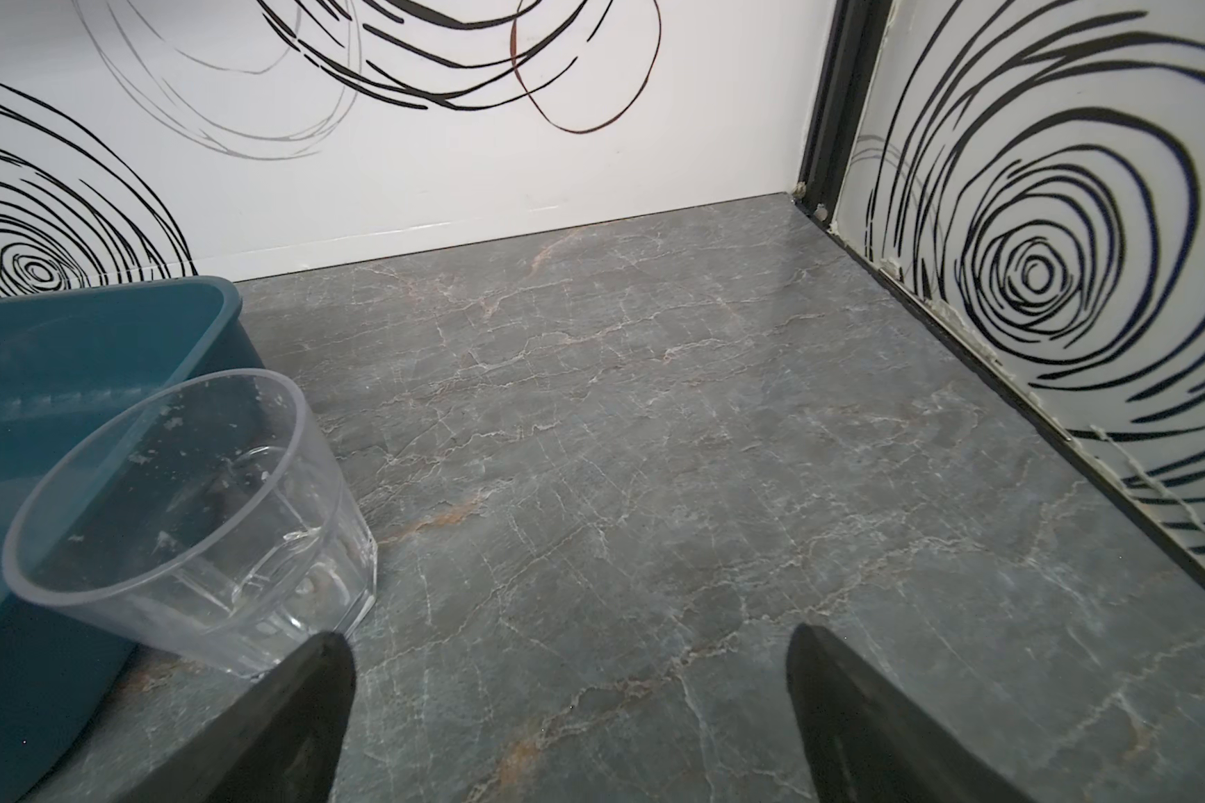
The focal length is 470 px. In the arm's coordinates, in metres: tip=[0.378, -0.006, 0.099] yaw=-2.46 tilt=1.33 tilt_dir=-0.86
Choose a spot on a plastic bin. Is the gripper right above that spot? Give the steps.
Plastic bin: pixel (34, 367)
Where the gripper would land: (590, 771)
Offset right in the image ≈ -0.349 m
Offset up in the image ≈ 0.198 m
Image right, in the arm's axes = (cos(yaw), sin(yaw)) = (cos(-2.46), sin(-2.46)) = (-0.777, -0.630)
Image up, in the arm's axes = (-sin(yaw), cos(yaw)) = (0.630, -0.777)
Move = offset right × image right + offset up × image up = -0.349 × (-0.777, -0.630) + 0.198 × (0.630, -0.777) = (0.396, 0.066) m
New position = tip + move = (0.378, -0.006) + (0.396, 0.066) = (0.774, 0.060) m
Length of the move = √(0.396² + 0.066²) = 0.401 m
Lined up (within 0.02 m)? 0.401 ≥ 0.02, so no
